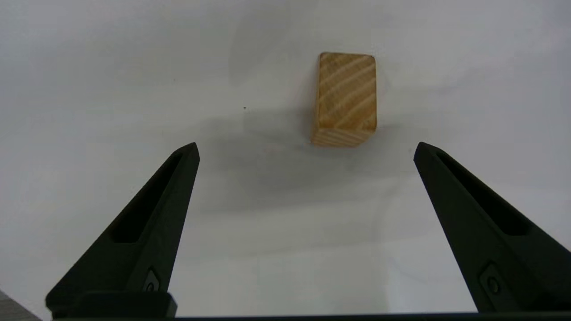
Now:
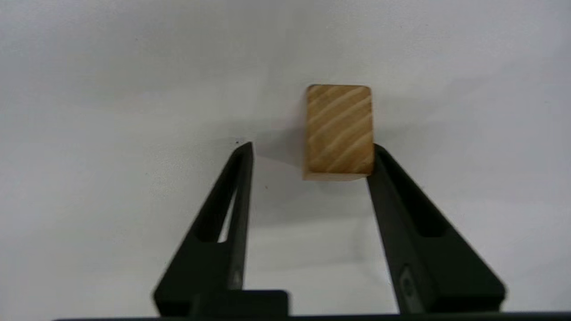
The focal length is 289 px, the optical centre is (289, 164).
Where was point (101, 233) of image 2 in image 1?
[115, 200]
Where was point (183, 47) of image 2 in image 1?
[202, 17]
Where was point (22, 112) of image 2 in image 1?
[54, 76]
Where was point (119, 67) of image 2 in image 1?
[144, 34]
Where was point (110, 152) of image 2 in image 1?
[130, 117]
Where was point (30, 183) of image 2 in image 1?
[55, 147]
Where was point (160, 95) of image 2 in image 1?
[179, 62]
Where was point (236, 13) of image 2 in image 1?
out of view
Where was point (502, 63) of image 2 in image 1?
[482, 36]
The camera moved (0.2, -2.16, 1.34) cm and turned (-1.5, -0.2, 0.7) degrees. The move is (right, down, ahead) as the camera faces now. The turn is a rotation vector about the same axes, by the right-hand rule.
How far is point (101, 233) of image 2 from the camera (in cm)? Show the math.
Match in image 1: (115, 200)
Lens distortion: small
Corrected for the turn = (115, 200) rotated by (1.5, 0.2, -0.7) degrees = (117, 194)
Parallax in y = 194 − 233 = -39 px
Pixels from centre = 194 − 164 = 30 px
Depth = (focal length × move down − pixels from centre × move ahead) ÷ parallax = (289 × (-2.16) − 30 × 1.34) ÷ (-39) = (-624.24 − 40.2) ÷ (-39) = -664.44 ÷ (-39) = 17.0 cm
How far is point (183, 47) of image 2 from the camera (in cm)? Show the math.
Match in image 1: (202, 17)
Lens distortion: small
Corrected for the turn = (202, 17) rotated by (1.5, 0.2, -0.7) degrees = (200, 9)
Parallax in y = 9 − 47 = -38 px
Pixels from centre = 9 − 164 = -155 px
Depth = (focal length × move down − pixels from centre × move ahead) ÷ parallax = (289 × (-2.16) − (-155) × 1.34) ÷ (-38) = (-624.24 − (-207.7)) ÷ (-38) = -416.54 ÷ (-38) = 11.0 cm
